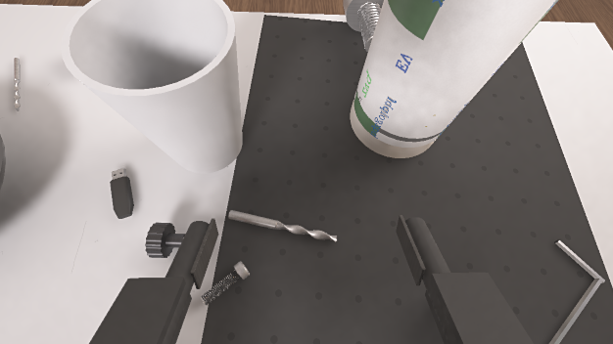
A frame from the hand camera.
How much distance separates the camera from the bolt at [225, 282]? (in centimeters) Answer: 15.4cm.
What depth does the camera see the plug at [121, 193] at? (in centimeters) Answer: 17.3cm.
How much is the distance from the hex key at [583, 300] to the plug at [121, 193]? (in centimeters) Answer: 27.6cm.
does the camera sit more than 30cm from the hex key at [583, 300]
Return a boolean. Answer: False
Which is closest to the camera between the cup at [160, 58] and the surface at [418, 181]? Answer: The cup at [160, 58].
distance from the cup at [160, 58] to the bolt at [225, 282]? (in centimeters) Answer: 12.9cm.
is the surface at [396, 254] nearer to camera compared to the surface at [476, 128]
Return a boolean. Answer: True
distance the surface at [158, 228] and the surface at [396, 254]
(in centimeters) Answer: 13.6cm.
